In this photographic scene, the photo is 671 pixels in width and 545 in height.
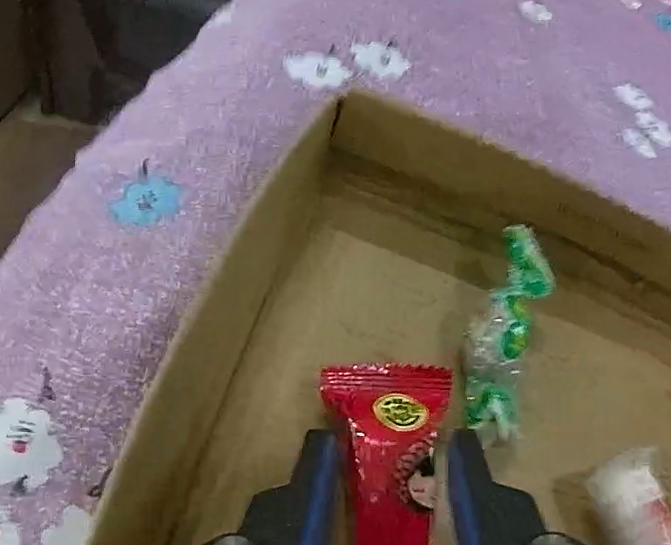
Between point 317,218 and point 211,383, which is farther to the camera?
point 317,218

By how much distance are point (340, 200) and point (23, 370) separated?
0.380 feet

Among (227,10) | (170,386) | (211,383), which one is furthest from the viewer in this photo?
(227,10)

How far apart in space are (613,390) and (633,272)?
4.6 centimetres

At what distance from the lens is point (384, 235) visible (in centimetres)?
18.1

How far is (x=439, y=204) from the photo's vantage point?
18.4cm

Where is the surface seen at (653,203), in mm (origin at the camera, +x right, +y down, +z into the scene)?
(159, -38, 236)

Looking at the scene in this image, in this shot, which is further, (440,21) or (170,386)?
(440,21)

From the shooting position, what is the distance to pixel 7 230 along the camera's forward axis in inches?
18.02

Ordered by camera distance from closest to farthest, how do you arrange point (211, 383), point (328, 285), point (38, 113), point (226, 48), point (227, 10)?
point (211, 383) < point (328, 285) < point (226, 48) < point (227, 10) < point (38, 113)

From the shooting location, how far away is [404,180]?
18.1 cm

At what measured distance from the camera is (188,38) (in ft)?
3.000

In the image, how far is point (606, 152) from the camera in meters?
0.249

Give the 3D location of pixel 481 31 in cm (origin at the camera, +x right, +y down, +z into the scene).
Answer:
(8.1, -14.1, 28.1)

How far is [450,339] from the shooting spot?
0.543 feet

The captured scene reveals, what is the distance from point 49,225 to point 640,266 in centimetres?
20.9

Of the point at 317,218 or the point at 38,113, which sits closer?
the point at 317,218

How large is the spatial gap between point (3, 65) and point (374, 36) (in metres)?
1.150

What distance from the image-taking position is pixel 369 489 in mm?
119

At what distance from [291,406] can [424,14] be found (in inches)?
9.04

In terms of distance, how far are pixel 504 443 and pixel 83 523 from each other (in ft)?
0.394

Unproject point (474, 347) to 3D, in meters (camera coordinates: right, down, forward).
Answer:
(0.040, 0.022, 0.150)

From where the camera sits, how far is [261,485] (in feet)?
0.429
